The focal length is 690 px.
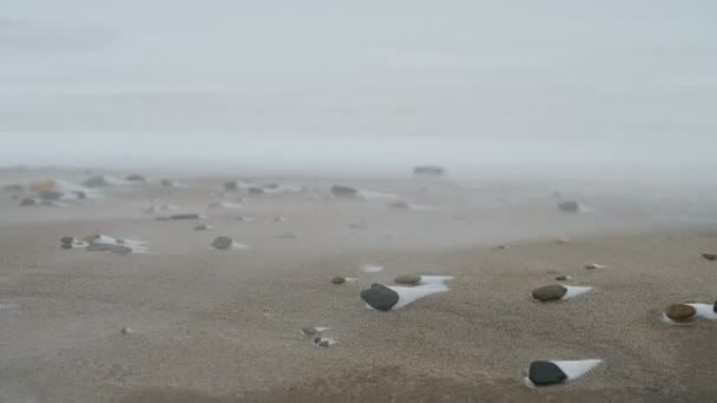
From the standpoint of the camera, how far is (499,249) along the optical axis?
3.12 metres

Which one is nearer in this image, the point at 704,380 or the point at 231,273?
the point at 704,380

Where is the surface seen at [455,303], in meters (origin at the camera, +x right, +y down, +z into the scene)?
(0.32, 0.33, 2.26)

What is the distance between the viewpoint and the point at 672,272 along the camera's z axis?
2.54 meters

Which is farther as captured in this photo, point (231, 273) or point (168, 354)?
point (231, 273)

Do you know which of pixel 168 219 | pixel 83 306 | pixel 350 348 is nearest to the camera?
pixel 350 348

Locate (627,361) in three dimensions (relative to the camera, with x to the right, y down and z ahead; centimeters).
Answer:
(70, 41, 179)

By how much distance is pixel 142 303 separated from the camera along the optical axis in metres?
2.33

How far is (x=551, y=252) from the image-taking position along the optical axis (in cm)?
303

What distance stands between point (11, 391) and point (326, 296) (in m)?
1.02

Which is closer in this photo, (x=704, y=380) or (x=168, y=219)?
(x=704, y=380)

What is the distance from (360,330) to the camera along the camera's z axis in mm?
2045

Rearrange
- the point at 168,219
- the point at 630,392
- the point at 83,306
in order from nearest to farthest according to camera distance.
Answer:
the point at 630,392 → the point at 83,306 → the point at 168,219

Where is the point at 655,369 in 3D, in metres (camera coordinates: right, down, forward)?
(0.75, 0.42, 1.74)

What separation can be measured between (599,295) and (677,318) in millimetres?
308

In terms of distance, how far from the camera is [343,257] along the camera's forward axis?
2.94 meters

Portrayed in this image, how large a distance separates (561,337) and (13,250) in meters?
2.40

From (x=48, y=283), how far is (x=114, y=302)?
1.29ft

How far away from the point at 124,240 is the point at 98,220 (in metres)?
0.75

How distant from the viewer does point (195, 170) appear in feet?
24.3

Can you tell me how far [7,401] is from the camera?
165 centimetres

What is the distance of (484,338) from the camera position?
199 centimetres

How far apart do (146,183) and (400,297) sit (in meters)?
4.21
